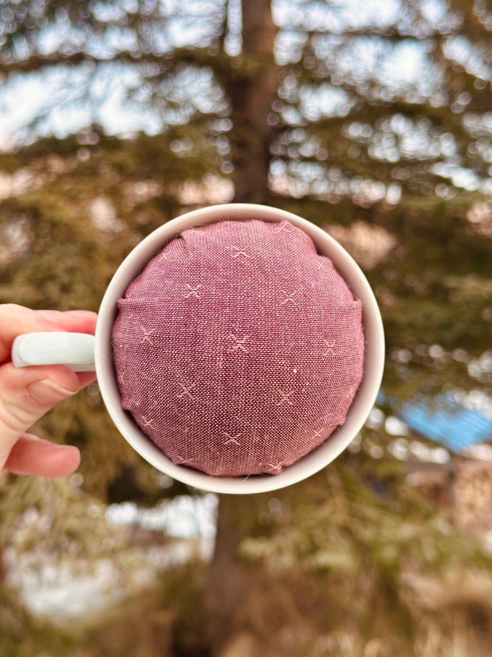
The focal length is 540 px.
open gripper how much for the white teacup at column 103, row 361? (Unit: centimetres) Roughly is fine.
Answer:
Roughly 8 cm.
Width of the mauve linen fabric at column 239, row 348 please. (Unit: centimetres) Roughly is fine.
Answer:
About 7 cm across.
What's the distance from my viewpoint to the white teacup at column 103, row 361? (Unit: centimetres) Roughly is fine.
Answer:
16 cm.
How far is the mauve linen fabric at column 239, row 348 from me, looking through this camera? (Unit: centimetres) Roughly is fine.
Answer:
The depth is 14 cm.
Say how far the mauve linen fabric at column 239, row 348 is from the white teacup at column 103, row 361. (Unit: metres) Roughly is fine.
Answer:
About 0.04 m apart.
